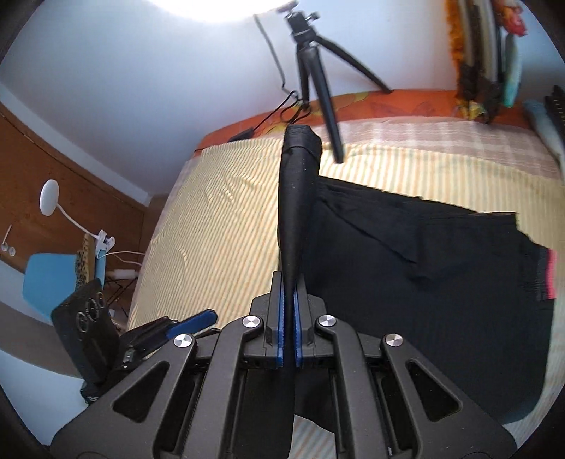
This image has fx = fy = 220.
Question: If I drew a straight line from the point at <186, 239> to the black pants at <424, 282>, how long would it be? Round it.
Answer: 38 cm.

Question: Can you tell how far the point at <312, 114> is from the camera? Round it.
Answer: 34 cm.

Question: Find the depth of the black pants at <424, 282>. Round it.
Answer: 16 cm.

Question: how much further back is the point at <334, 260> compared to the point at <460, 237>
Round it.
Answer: 7 cm.

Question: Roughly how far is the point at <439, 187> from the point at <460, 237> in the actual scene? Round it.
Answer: 7 cm.

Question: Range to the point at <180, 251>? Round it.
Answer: 38 cm.

